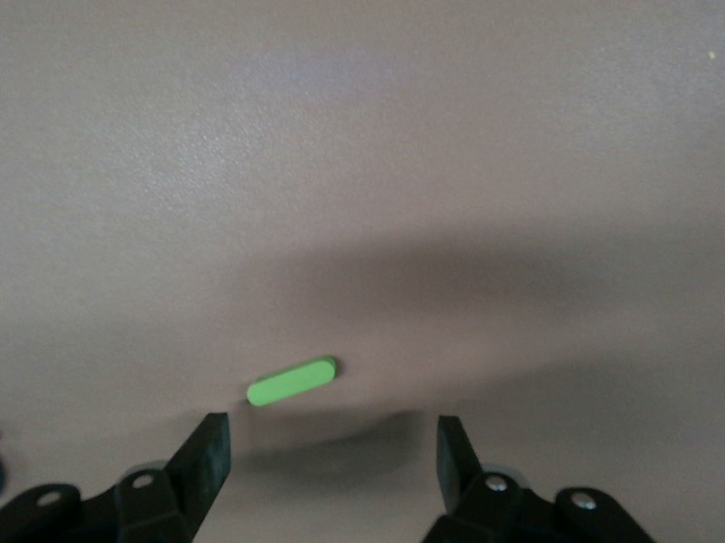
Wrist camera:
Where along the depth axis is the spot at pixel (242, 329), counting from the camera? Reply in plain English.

It's about 160mm away.

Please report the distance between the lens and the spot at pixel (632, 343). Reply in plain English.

Its depth is about 160mm.

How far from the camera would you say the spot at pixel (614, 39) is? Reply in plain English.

Roughly 148mm from the viewpoint.

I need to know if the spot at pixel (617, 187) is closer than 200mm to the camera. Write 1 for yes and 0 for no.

1

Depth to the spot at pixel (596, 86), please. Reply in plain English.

I'd say 149mm.

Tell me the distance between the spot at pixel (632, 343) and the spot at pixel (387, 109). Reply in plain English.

About 123mm.

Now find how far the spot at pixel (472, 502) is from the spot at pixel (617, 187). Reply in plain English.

They're about 118mm apart.

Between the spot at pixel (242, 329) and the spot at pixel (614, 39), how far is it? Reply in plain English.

Straight line: 164mm.

